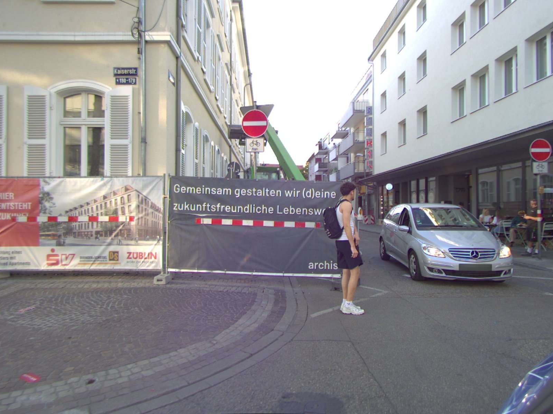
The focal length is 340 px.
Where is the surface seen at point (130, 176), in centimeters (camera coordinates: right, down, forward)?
(-307, -61, 707)

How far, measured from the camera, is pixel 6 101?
705 cm

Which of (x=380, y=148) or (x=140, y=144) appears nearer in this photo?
(x=140, y=144)

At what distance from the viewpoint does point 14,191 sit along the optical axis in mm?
6531

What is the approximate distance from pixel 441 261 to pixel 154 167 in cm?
601

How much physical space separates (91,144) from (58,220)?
1.78m

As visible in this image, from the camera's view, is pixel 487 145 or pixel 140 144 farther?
pixel 487 145

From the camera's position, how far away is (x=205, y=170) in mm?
12611

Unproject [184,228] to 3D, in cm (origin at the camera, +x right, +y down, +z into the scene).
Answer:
(-179, 41, 656)

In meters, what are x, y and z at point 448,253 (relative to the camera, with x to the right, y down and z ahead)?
(3.25, 0.84, 6.64)

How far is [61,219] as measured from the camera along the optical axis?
21.4ft

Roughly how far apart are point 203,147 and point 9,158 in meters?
6.17

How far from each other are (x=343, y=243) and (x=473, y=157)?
45.2 ft

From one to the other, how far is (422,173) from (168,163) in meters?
17.9

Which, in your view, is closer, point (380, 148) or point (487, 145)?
point (487, 145)

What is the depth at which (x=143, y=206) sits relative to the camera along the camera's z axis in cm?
659

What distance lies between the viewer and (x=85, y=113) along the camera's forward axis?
7320 millimetres

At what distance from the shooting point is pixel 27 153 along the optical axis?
7.06m

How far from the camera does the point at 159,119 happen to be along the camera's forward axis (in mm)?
7175

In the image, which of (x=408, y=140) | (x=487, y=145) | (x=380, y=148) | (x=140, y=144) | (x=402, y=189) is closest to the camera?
(x=140, y=144)

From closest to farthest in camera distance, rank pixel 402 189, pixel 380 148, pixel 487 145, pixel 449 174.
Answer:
pixel 487 145 < pixel 449 174 < pixel 402 189 < pixel 380 148

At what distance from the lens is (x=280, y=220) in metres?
6.54

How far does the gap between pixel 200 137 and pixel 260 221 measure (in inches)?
214
